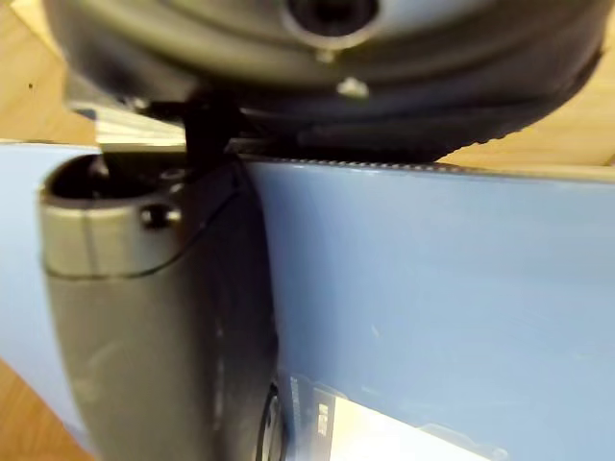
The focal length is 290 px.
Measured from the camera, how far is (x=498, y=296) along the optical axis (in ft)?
0.210

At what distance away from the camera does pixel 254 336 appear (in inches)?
2.95

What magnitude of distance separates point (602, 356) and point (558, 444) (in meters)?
0.032

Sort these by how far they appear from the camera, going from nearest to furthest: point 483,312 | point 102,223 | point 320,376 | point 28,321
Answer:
point 102,223, point 483,312, point 320,376, point 28,321

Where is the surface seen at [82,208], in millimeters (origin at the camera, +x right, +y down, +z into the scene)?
(-37, -4, 45)

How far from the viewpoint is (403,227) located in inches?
2.51

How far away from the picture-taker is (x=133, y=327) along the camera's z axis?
0.050 meters

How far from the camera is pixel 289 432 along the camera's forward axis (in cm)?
11.0

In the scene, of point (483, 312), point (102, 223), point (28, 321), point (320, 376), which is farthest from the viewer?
point (28, 321)

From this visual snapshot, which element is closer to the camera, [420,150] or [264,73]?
[264,73]

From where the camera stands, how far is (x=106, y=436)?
0.058 m

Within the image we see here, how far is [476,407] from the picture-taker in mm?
81

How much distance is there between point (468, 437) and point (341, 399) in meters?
0.038

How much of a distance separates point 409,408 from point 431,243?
57 mm

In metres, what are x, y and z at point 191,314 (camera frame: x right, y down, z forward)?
(-0.023, 0.015, 0.054)

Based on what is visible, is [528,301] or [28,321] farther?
[28,321]

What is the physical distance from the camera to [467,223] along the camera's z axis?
5.9cm

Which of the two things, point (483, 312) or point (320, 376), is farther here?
point (320, 376)

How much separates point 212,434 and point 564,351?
3.18 inches

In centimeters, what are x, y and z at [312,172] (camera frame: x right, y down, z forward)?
(0.0, -1.4, 6.7)

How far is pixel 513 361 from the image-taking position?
70 millimetres

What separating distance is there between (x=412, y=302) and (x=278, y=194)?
42 mm

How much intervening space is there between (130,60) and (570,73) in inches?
2.85
